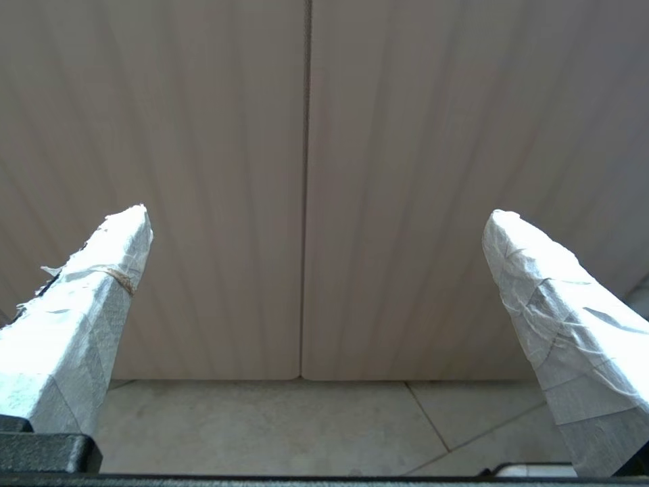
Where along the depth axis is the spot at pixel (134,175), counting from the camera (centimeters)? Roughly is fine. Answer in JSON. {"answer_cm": 40}
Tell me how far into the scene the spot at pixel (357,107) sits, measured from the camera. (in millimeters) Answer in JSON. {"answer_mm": 366}
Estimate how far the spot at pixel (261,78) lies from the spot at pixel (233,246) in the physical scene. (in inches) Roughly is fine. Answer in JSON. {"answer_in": 8}
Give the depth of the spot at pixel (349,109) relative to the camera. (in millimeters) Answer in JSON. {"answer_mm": 366}
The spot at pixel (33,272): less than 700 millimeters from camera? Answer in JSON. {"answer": true}
